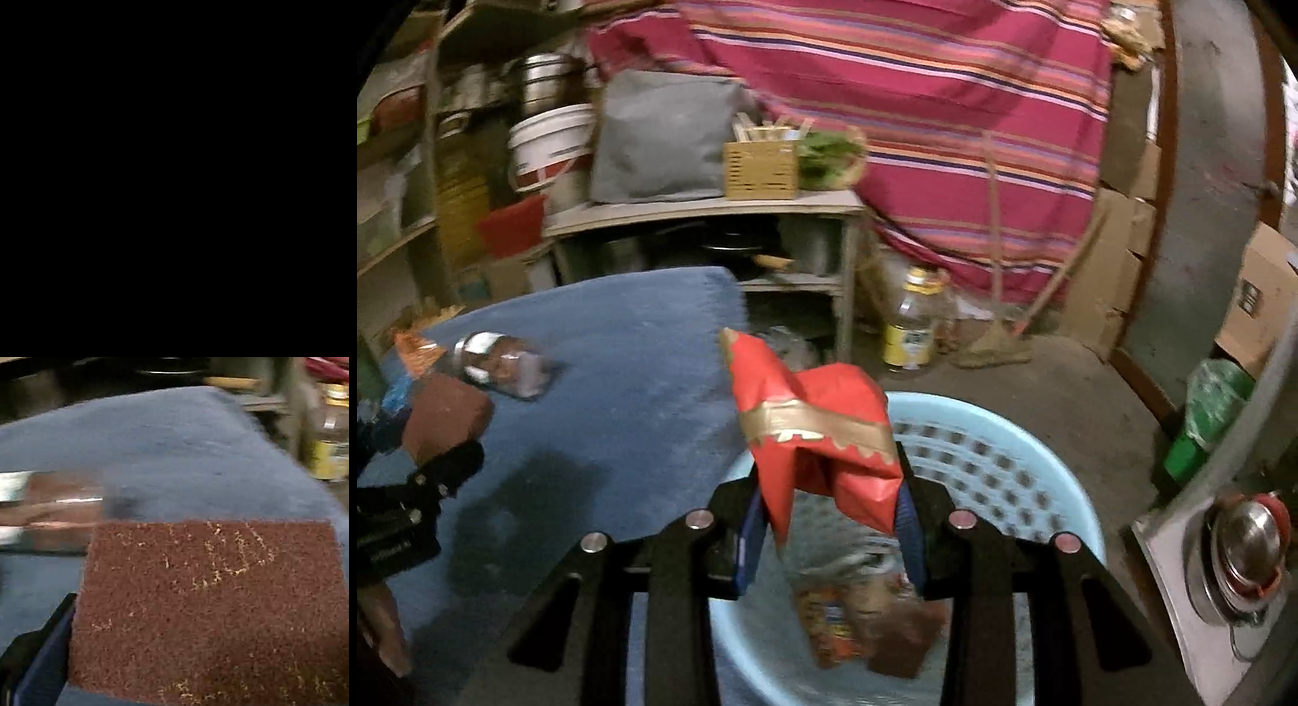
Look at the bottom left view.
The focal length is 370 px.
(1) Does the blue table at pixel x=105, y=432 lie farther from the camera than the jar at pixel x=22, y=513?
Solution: Yes
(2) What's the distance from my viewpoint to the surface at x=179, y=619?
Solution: 10.5 cm
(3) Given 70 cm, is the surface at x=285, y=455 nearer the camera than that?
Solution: Yes
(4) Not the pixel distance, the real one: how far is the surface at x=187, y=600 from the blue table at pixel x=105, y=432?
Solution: 31.2 cm
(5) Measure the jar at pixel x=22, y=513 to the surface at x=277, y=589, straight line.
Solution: 19.0 cm
